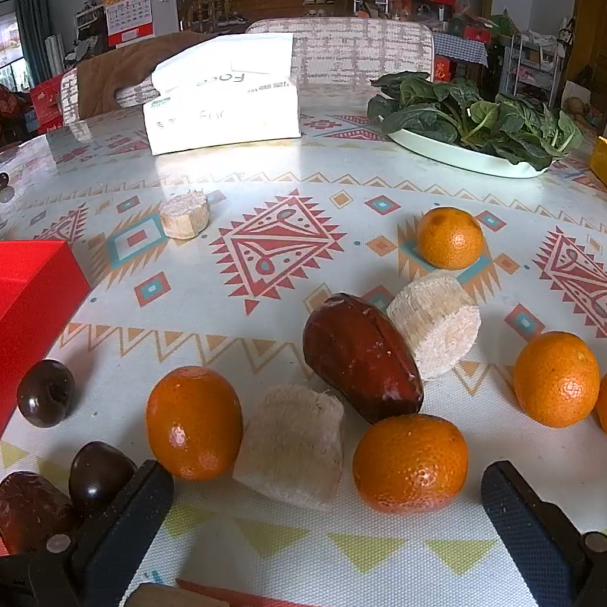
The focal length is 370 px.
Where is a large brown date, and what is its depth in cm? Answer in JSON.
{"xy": [354, 347], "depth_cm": 10.8}
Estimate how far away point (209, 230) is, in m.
0.19
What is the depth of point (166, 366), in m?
0.14
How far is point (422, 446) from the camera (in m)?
0.09
